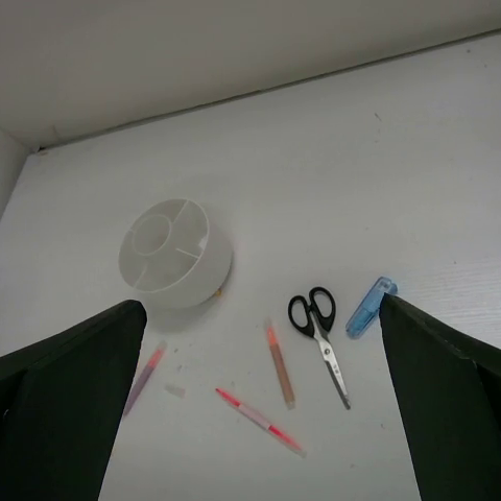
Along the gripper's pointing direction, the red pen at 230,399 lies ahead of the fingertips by 0.116 m.
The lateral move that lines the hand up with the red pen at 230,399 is 0.053 m to the left.
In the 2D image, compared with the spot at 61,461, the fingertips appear higher.
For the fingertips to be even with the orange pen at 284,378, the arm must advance 0.130 m.
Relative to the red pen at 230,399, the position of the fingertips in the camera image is higher.
